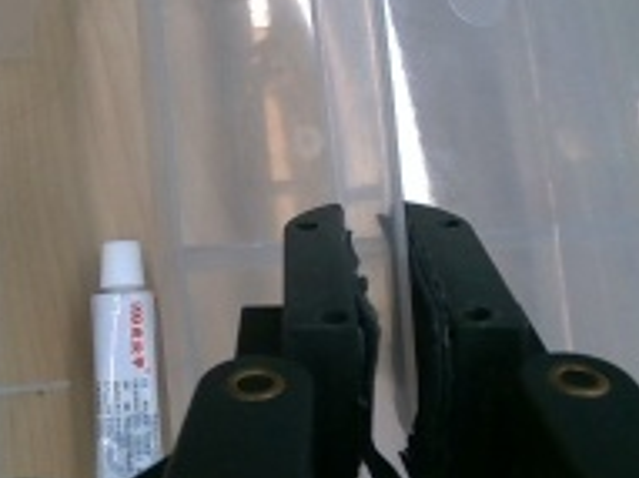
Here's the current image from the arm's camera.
(1) Estimate the camera's range to the spot at pixel (336, 416). Measure in centimeters. Roughly is fine. Just the number.
Solution: 8
(2) Need depth of the small white tube near (125, 369) from the camera. Measure in centimeters. Roughly is fine. Just the number.
Solution: 24
(3) Compute the depth of the spot at pixel (152, 165) in camera coordinates. Measure in centimeters. Roughly is fine. Just the number.
Solution: 28
